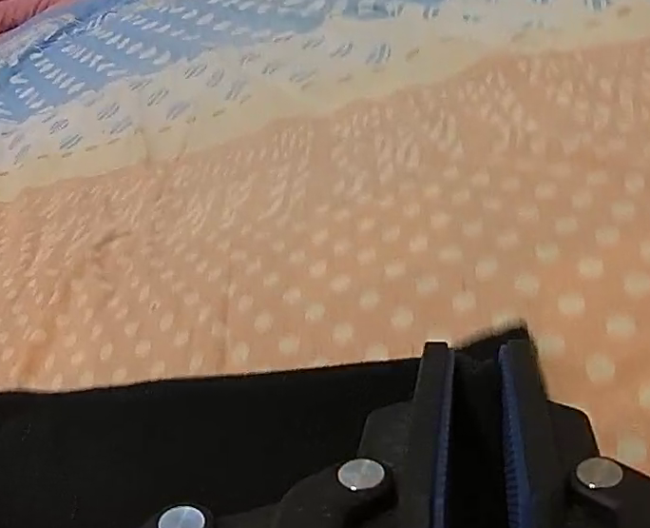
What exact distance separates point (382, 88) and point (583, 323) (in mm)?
319

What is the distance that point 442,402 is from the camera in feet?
0.34

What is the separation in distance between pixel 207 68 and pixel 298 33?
11.2cm

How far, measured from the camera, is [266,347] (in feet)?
0.84

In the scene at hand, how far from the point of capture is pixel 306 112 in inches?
18.51

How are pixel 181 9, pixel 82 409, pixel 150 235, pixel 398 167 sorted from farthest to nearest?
1. pixel 181 9
2. pixel 150 235
3. pixel 398 167
4. pixel 82 409

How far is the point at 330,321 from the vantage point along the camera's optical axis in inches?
9.85

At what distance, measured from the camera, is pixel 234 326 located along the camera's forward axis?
0.28 meters

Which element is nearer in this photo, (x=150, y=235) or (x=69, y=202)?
(x=150, y=235)

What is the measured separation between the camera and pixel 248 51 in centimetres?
63.7

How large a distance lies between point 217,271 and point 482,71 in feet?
0.80

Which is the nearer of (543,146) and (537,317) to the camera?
(537,317)

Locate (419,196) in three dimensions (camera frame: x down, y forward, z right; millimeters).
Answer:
(-35, 303, 49)

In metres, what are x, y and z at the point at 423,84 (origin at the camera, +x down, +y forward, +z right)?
(-0.138, 0.432, 0.073)

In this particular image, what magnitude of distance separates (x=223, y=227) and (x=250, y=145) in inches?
4.78

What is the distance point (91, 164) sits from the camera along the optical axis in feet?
1.77

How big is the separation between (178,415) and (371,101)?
30.8 cm

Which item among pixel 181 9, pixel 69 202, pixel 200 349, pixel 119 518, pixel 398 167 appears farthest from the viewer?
pixel 181 9

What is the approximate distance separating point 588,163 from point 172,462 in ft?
0.74

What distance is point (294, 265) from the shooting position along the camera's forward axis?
29.3cm

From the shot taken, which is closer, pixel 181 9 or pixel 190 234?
pixel 190 234

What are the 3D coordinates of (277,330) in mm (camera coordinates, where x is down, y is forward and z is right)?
(29, 259, -21)

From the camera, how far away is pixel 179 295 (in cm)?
31.5
